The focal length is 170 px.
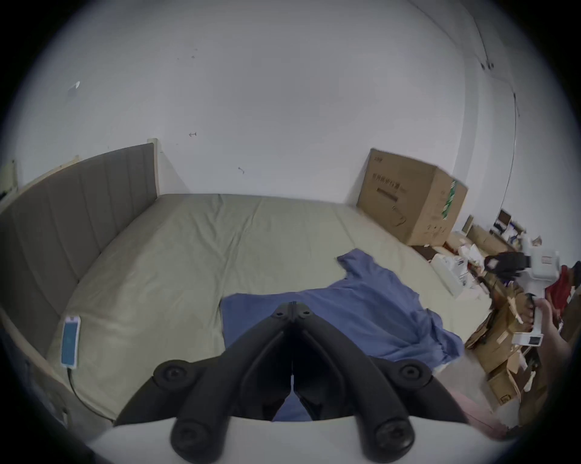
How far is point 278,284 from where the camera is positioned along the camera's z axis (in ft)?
1.586

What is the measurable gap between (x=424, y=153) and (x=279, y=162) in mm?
1407

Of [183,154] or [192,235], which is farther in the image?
[183,154]

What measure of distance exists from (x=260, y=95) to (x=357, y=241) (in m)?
1.006

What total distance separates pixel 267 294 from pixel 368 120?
1.317m

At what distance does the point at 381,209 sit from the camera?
1.086 metres

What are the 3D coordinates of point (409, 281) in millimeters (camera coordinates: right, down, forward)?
(488, 198, 579)

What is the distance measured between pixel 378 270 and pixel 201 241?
26.39 inches

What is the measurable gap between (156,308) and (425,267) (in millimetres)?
1090

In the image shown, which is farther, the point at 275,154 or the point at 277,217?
the point at 275,154

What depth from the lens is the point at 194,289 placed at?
403 mm

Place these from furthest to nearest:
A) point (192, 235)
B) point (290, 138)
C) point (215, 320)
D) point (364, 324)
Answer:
point (290, 138), point (192, 235), point (364, 324), point (215, 320)

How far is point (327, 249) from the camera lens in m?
0.686

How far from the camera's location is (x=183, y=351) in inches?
10.05

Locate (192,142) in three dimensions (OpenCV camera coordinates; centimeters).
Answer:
(-60.5, -56.3, 86.0)

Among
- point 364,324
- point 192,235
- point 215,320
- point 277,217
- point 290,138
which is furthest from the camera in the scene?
point 290,138

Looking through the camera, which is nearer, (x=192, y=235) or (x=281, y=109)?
(x=192, y=235)

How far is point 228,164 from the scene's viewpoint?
99.2cm

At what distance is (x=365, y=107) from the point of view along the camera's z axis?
961mm

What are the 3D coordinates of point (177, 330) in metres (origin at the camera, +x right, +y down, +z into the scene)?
(-0.254, 0.219, 0.292)

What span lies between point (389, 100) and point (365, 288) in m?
1.406

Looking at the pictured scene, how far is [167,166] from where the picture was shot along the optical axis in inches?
34.70

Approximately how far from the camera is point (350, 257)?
0.638 meters
